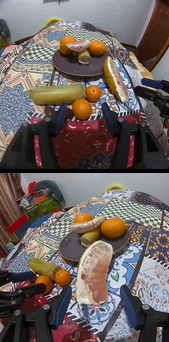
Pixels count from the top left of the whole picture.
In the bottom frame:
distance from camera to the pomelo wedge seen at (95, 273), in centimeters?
Its depth is about 16.8 centimeters.
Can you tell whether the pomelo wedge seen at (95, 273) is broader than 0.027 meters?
Yes.
